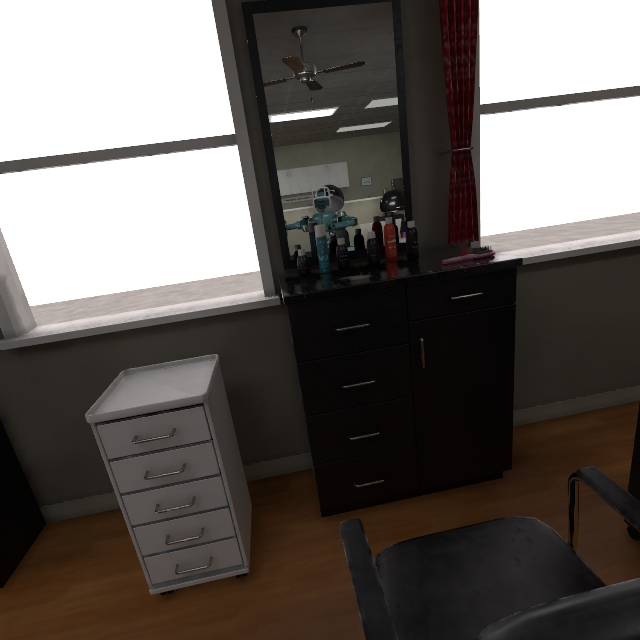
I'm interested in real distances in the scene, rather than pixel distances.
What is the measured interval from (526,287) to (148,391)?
1.768 metres

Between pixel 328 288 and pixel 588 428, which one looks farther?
pixel 588 428

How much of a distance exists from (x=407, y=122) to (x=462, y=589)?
63.52 inches

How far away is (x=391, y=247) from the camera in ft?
5.292

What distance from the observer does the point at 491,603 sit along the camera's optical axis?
2.575 feet

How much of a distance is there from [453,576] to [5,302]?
186.9 centimetres

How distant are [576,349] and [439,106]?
4.718 feet

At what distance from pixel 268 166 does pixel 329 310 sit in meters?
0.672

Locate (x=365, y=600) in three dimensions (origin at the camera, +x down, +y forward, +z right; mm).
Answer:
(475, 649, 77)

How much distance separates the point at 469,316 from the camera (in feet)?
4.740

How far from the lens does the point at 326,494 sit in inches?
62.34

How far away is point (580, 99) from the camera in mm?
1763

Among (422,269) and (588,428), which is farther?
(588,428)

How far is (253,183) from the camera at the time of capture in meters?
1.580

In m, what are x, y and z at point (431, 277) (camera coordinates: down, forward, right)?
(-0.151, 1.361, 0.396)

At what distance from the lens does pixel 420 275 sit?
4.439ft

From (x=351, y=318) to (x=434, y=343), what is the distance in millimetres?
344

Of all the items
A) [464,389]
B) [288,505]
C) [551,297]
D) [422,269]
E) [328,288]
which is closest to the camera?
[328,288]

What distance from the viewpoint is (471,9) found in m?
1.444

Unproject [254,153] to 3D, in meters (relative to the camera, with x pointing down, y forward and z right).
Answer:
(-0.678, 1.561, -0.267)

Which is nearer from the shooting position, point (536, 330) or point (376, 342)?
point (376, 342)

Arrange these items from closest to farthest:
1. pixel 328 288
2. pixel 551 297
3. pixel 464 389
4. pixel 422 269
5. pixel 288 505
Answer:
pixel 328 288, pixel 422 269, pixel 464 389, pixel 288 505, pixel 551 297

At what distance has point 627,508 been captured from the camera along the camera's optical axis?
753 millimetres
